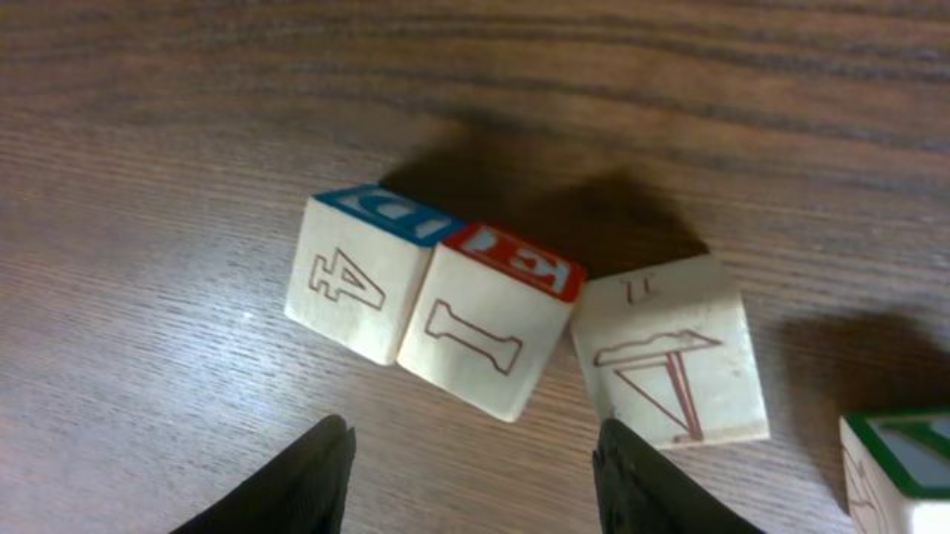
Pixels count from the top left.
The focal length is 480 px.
<question>If we want the green-edged cube at pixel x=898, y=467 and the pale cube at pixel x=676, y=356 less likely to touch, which way should the green-edged cube at pixel x=898, y=467 be nudged sideways in the picture, left or right? Format: JSON</question>
<answer>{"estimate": "right"}</answer>
<question>Someone behind the camera is looking at the pale cube at pixel x=676, y=356. Which way should they turn their head to see the green-edged cube at pixel x=898, y=467, right or left? Format: JSON</question>
<answer>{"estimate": "right"}</answer>
<question>Sorting the pale cube at pixel x=676, y=356 and the green-edged cube at pixel x=898, y=467 by pixel row counted from the top, smallest first, which ends up first in the list: the pale cube at pixel x=676, y=356 or the green-edged cube at pixel x=898, y=467? Format: JSON</question>
<answer>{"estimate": "the pale cube"}</answer>
